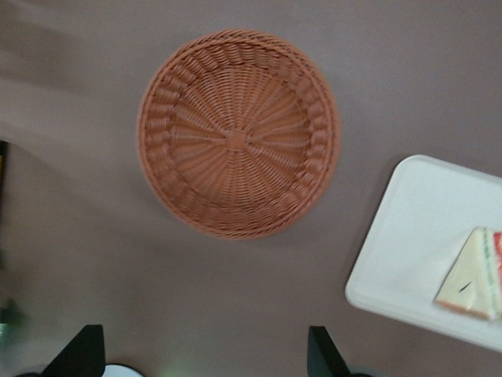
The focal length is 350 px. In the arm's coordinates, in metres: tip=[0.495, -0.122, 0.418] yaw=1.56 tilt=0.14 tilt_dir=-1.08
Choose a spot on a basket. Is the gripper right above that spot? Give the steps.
Basket: at (239, 135)
Where the gripper would land: (256, 193)
Offset right in the image: about -0.026 m
Offset up in the image: about 0.091 m
Image right, in the arm's axes = (cos(yaw), sin(yaw)) = (cos(1.56), sin(1.56)) = (0.011, 1.000)
Image up, in the arm's axes = (-sin(yaw), cos(yaw)) = (-1.000, 0.011)
Move = offset right * image right + offset up * image up = -0.026 * (0.011, 1.000) + 0.091 * (-1.000, 0.011) = (-0.091, -0.025) m
Target = tip + move = (0.495, -0.122) + (-0.091, -0.025) = (0.404, -0.147) m
Distance to move = sqrt((-0.091)^2 + (-0.025)^2) = 0.094 m
Lined up (within 0.02 m)? 0.094 >= 0.02, so no
